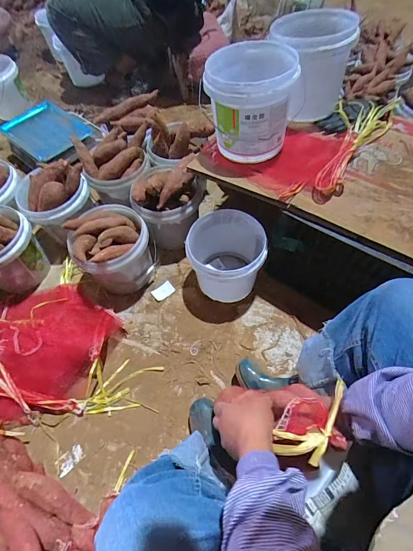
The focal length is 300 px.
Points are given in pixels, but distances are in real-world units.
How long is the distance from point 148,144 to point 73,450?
982 millimetres

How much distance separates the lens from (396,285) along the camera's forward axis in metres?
0.493

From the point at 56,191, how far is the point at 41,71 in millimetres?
1854

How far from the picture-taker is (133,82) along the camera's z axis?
1662 millimetres

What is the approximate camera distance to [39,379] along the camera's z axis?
750 mm

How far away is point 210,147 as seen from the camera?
86.9 cm

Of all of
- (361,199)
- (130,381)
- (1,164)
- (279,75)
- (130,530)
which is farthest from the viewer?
(1,164)

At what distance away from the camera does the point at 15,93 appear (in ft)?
5.171

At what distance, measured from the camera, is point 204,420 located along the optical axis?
26.08 inches

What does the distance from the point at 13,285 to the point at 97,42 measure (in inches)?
52.74

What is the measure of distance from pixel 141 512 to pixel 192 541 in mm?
57

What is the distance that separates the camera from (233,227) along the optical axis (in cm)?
89.6

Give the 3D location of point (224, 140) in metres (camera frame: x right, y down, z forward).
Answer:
(0.047, -0.343, 0.772)

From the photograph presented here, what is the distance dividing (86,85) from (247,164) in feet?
5.597

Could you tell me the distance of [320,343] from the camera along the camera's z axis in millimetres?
600

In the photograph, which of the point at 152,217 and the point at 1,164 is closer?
the point at 152,217

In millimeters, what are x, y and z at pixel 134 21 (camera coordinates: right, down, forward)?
(-346, -1217, 1452)

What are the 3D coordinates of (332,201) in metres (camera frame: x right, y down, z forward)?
(0.290, -0.171, 0.699)

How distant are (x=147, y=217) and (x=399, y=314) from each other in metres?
0.669

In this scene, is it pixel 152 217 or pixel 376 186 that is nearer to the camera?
pixel 376 186

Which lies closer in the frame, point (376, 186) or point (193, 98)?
point (376, 186)

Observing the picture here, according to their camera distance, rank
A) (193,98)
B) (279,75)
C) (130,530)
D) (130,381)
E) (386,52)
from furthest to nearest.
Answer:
(193,98), (386,52), (130,381), (279,75), (130,530)

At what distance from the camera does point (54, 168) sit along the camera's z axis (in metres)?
0.919
